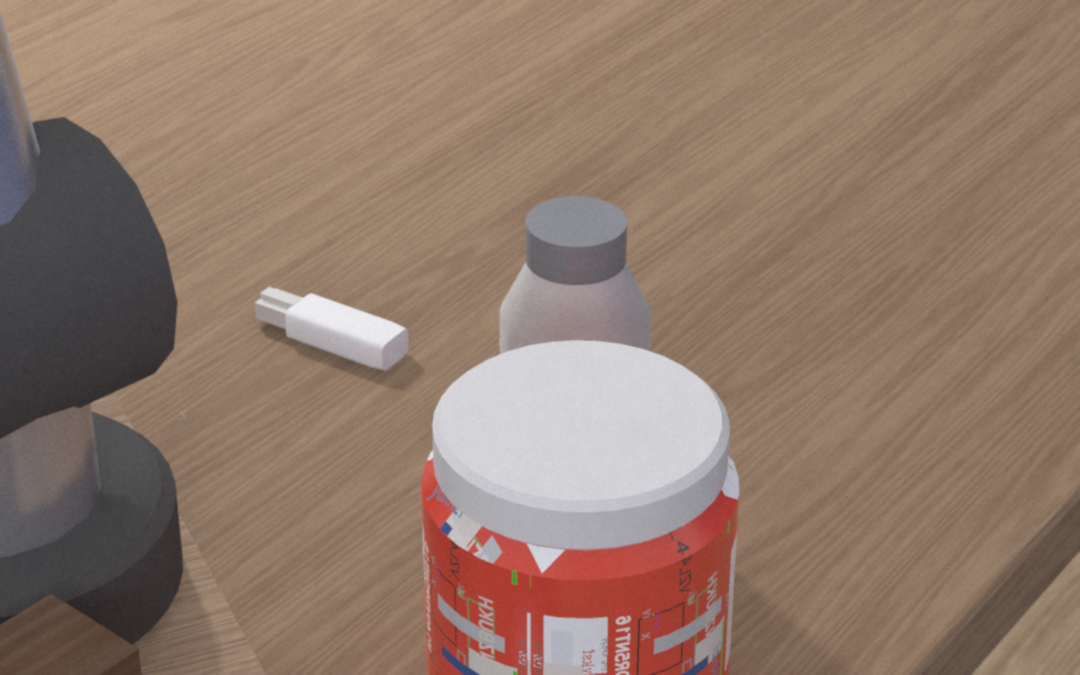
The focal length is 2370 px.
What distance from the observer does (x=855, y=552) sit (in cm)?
73.4

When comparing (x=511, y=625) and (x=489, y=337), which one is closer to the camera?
(x=511, y=625)

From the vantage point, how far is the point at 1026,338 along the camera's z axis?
2.748ft

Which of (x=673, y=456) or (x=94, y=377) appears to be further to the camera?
(x=94, y=377)

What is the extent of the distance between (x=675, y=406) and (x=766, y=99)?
41.5 centimetres

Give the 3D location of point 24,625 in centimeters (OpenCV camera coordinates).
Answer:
(-13.9, 7.8, 64.1)

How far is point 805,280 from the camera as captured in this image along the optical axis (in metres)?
0.87

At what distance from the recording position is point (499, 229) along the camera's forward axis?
902mm

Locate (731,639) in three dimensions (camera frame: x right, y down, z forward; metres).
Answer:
(0.057, 0.089, 0.699)

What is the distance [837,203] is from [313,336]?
221mm

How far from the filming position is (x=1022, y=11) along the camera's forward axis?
42.02 inches

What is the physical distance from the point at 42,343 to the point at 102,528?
2.86 inches

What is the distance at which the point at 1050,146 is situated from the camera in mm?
959

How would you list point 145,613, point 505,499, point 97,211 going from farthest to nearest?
1. point 145,613
2. point 97,211
3. point 505,499

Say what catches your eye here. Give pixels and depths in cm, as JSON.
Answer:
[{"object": "jar", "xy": [579, 517], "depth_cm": 56.6}]

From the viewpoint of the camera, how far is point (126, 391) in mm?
808

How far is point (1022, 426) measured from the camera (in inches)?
31.18

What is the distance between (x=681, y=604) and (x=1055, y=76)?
19.54 inches
